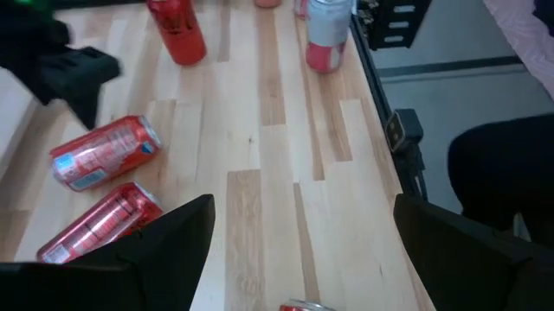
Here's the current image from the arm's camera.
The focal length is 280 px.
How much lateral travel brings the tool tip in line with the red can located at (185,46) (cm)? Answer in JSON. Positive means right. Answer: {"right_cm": -16.9}
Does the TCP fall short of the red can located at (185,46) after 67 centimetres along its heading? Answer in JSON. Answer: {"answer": false}
